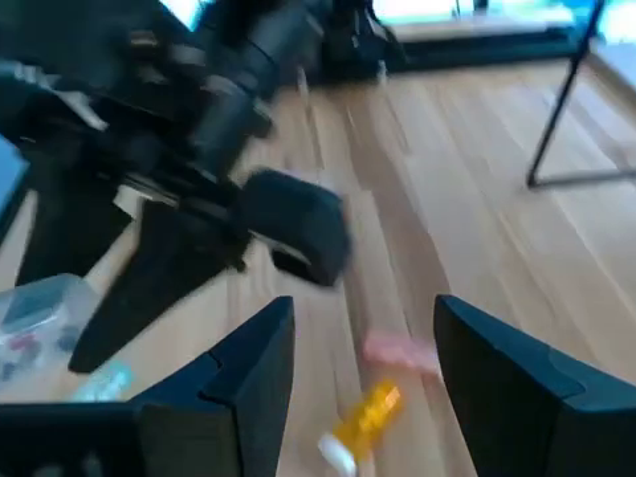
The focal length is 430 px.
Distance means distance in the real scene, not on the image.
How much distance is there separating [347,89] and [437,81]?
12.2cm

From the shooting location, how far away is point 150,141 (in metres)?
0.17

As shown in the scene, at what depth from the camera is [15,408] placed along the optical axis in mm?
36

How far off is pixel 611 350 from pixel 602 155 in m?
0.24

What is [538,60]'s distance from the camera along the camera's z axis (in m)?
0.59

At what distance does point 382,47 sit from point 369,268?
34.9 centimetres

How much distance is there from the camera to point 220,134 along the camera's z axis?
0.578ft

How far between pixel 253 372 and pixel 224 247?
110 millimetres

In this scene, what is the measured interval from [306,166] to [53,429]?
1.454 feet

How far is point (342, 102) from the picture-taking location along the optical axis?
0.55 metres

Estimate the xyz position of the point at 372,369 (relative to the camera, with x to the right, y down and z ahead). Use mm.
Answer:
(40, 95, 312)

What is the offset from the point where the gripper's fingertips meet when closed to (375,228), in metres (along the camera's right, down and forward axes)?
(0.041, -0.028, 0.294)

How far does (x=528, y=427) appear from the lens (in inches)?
2.54

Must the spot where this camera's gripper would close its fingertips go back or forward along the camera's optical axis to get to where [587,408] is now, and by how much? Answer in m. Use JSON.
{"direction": "back", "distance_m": 0.055}

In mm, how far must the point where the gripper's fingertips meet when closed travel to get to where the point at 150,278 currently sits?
99

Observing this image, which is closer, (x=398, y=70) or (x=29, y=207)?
(x=29, y=207)

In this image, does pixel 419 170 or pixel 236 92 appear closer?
pixel 236 92

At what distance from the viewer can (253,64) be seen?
0.560ft

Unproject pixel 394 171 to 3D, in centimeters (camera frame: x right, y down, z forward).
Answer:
(8.1, -7.1, 45.6)

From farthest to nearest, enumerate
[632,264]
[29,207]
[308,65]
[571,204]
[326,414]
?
1. [308,65]
2. [29,207]
3. [571,204]
4. [632,264]
5. [326,414]

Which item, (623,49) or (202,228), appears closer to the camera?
(202,228)

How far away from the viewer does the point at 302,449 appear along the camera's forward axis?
0.911 ft

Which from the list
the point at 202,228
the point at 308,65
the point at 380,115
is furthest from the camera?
the point at 308,65

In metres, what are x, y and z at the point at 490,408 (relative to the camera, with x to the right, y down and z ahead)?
(0.031, 0.031, 0.076)

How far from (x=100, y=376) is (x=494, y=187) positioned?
0.39m

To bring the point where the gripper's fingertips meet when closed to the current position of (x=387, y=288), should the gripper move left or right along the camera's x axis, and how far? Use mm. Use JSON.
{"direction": "right", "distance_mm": 45}

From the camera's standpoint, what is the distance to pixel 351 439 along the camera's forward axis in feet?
0.88
